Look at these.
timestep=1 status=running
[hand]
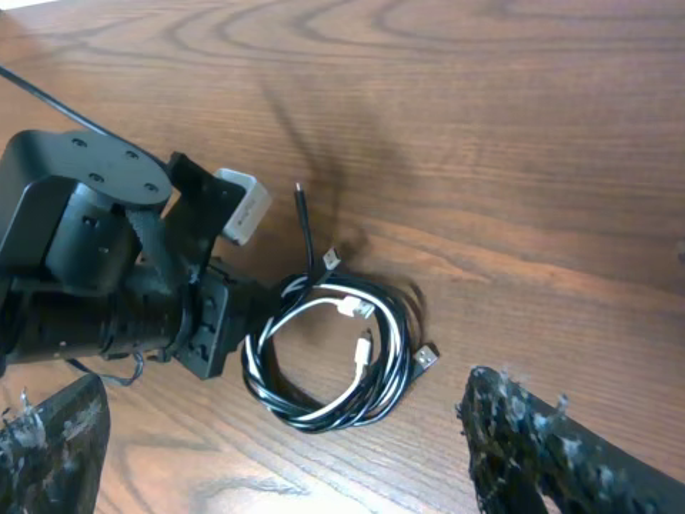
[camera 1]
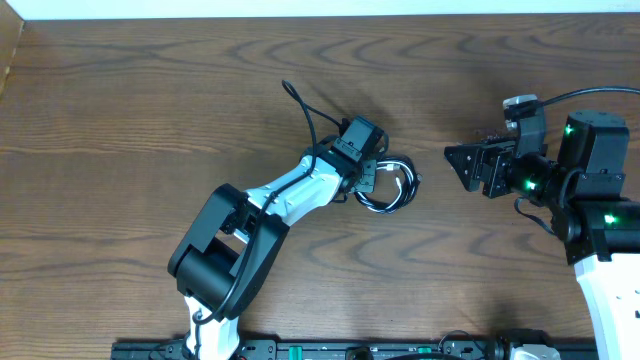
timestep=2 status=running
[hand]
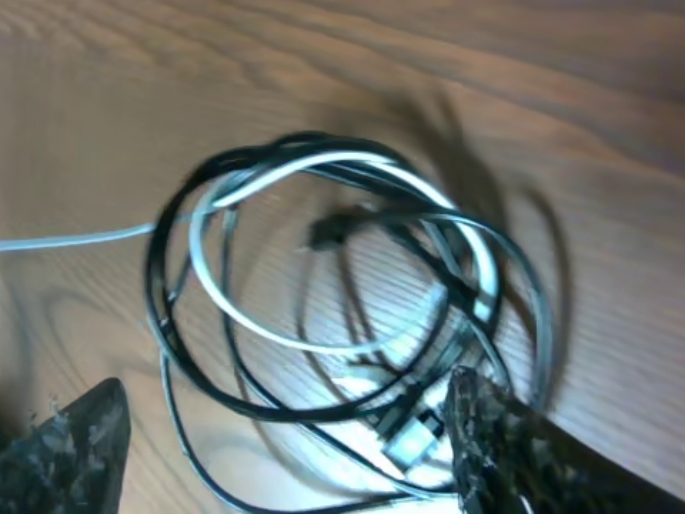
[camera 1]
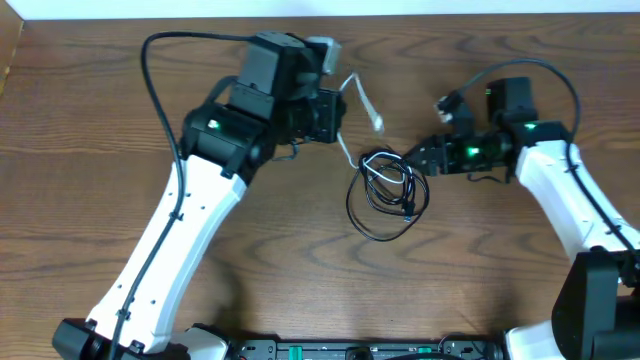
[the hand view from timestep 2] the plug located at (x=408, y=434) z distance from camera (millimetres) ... 203
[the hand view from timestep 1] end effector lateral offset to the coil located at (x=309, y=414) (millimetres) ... right 23
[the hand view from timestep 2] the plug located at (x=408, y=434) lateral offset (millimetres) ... right 58
